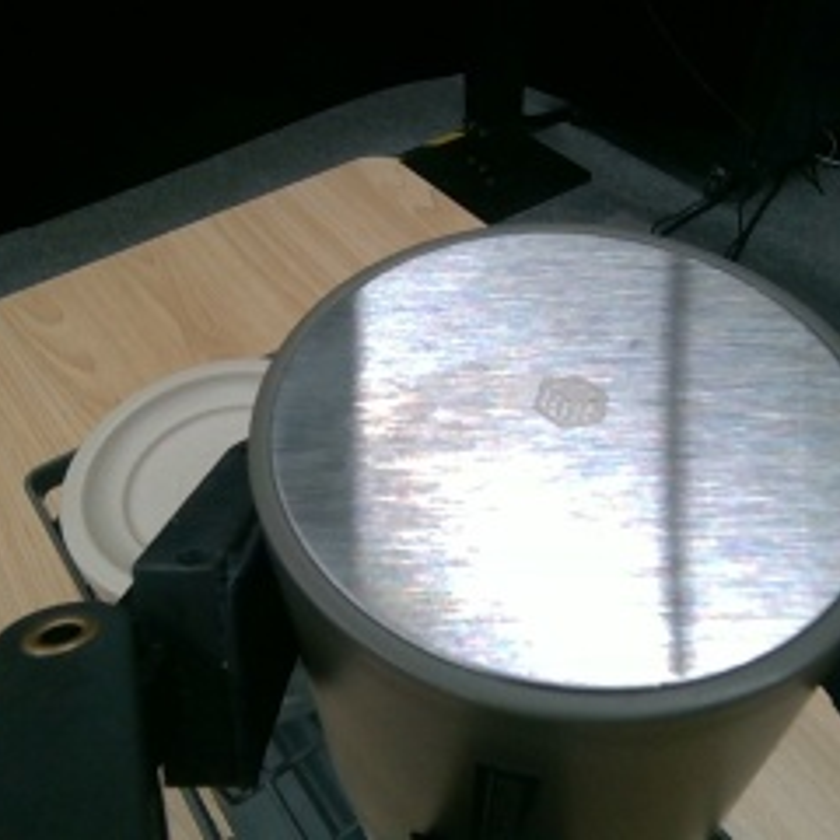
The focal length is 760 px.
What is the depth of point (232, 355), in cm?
40.9
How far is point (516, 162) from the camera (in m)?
1.56
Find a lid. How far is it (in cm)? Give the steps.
Location: (159, 442)
Opposite edges: (70, 559), (226, 361)
Apparent size = sqrt((226 - 70)^2 + (559 - 361)^2) = 252 px
Actual size: about 6.6 cm
Distance = focal length * actual size / apparent size = 760 * 6.6 / 252 = 19.9 cm
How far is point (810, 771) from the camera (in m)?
0.27
